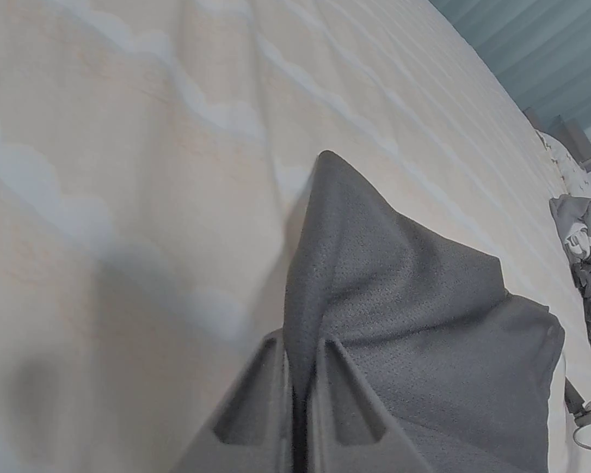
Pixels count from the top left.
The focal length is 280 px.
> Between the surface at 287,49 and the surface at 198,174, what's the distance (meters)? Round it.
It comes to 0.12 m.
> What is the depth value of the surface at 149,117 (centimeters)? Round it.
Approximately 9 cm.
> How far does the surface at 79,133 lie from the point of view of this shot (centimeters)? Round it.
I'd estimate 8 cm.
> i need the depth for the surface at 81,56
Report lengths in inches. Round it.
3 in from the camera.
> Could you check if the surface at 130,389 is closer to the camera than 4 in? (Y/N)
Y
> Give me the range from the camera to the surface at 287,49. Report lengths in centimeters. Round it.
Depth: 16 cm.
